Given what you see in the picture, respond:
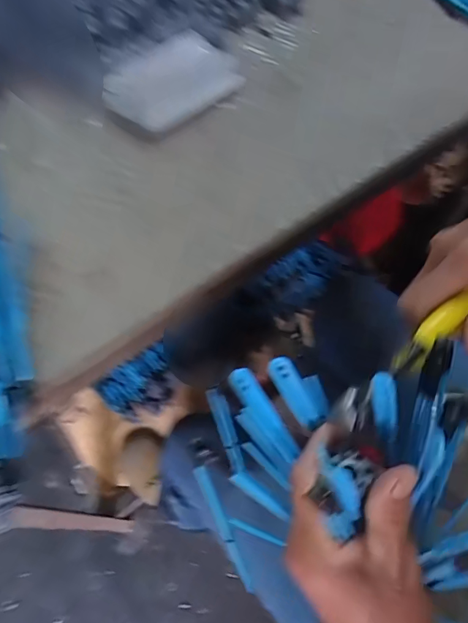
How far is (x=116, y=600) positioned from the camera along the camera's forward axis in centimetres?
85.0

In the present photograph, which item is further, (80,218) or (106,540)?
(106,540)

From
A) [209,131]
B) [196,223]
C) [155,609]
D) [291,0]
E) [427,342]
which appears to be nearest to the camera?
[427,342]

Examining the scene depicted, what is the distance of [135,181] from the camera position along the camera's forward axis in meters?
0.37

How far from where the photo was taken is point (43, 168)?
380 millimetres

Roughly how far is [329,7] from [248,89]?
0.521 feet

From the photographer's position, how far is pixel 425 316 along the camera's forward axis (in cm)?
24.5

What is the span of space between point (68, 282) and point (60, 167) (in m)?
0.12

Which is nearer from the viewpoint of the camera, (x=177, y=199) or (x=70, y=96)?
(x=177, y=199)

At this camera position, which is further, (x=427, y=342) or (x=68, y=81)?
(x=68, y=81)

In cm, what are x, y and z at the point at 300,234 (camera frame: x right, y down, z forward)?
(5.5, -6.4, 35.2)

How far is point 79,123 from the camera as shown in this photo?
1.332 ft

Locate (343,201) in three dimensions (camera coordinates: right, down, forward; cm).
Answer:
(9.2, -9.3, 35.9)

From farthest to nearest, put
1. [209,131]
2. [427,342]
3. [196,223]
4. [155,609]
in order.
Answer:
[155,609] > [209,131] > [196,223] > [427,342]

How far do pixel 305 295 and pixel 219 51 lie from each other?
20.89 inches

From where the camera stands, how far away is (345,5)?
465mm

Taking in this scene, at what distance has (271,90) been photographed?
1.368 feet

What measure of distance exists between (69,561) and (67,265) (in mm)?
794

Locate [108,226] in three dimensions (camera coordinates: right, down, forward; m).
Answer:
(-0.101, -0.069, 0.347)

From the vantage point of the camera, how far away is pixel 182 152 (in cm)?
38.2

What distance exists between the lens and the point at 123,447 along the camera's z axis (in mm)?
841

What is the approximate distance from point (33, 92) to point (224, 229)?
240mm

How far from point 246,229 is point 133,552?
812mm
